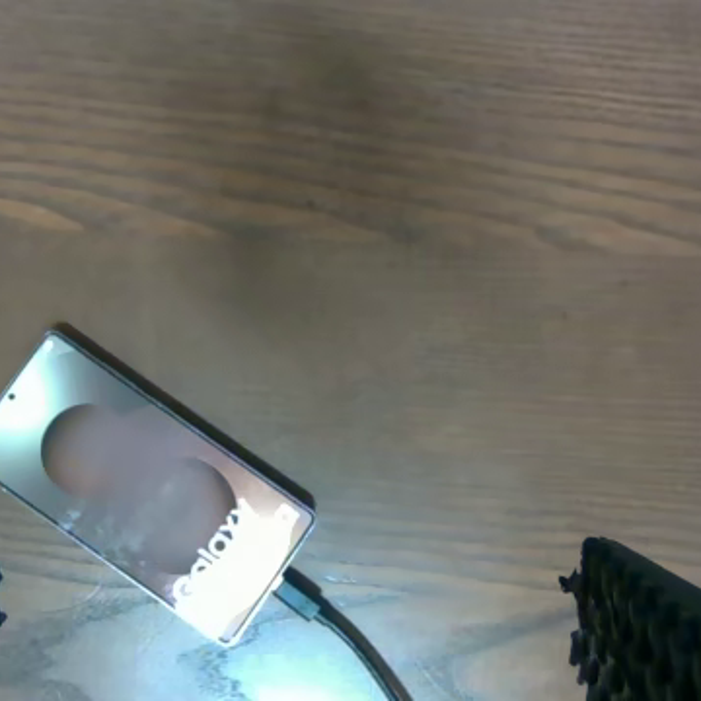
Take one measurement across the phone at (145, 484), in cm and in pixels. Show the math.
Actual size ≈ 16.3 cm
Edge pixels: (9, 386), (279, 581)
Apparent size = sqrt((279 - 9)^2 + (581 - 386)^2) = 333 px
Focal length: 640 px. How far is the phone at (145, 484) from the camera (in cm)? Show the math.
Depth = focal length * actual size / apparent size = 640 * 16.3 / 333 = 31.3 cm
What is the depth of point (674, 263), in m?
0.341
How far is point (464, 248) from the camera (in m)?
0.338
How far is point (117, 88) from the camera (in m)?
0.341
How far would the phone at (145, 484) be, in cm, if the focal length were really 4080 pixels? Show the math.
Depth = focal length * actual size / apparent size = 4080 * 16.3 / 333 = 199.7 cm
